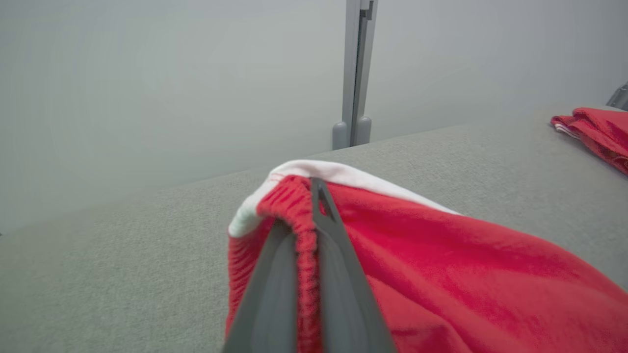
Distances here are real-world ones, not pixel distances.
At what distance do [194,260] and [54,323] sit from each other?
0.392 ft

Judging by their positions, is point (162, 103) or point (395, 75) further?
point (395, 75)

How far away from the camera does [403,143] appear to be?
34.9 centimetres

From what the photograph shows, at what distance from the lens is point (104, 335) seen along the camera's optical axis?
0.175m

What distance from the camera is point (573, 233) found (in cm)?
21.3

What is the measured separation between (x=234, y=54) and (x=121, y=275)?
39.8 centimetres

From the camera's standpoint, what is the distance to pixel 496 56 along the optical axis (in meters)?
0.599

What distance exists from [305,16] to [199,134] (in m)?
0.332

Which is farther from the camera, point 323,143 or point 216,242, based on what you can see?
point 323,143

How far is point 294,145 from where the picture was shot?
62.4 centimetres

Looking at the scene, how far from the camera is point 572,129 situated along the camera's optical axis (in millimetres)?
326

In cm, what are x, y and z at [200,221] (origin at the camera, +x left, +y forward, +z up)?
(12.2, 25.8, -5.4)

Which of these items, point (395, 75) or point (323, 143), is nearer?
point (395, 75)

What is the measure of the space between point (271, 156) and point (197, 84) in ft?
0.776

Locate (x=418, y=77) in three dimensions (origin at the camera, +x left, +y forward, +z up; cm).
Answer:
(-26.0, 58.7, 23.3)

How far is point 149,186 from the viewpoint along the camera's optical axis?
0.588 meters

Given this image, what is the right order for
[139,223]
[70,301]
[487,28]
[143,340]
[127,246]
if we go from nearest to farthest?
1. [143,340]
2. [70,301]
3. [127,246]
4. [139,223]
5. [487,28]

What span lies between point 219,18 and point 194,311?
0.443 meters

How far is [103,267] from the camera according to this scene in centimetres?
22.2

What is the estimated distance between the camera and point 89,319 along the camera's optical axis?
0.185m

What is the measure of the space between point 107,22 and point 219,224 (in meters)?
0.401

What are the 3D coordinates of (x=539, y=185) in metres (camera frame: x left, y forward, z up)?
(-0.255, 0.261, -0.016)

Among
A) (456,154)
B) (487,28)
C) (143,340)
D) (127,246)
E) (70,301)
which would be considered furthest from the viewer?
(487,28)
